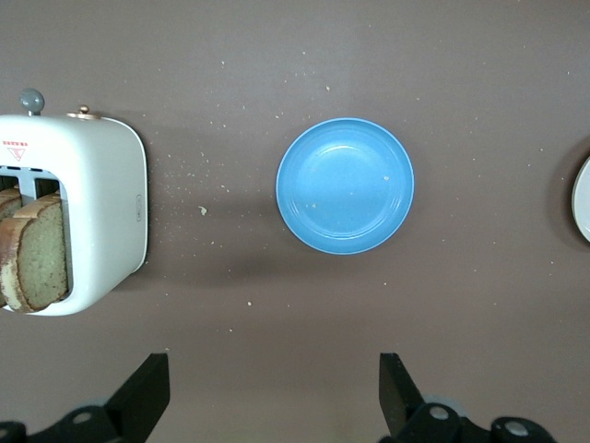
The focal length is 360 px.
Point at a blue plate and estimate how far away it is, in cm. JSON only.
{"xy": [345, 177], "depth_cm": 52.7}
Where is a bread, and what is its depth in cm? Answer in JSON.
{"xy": [33, 274], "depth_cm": 34.0}
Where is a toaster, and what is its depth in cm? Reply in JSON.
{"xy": [85, 154], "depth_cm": 37.2}
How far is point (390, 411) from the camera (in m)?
0.132
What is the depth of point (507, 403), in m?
0.646
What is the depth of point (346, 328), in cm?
59.9
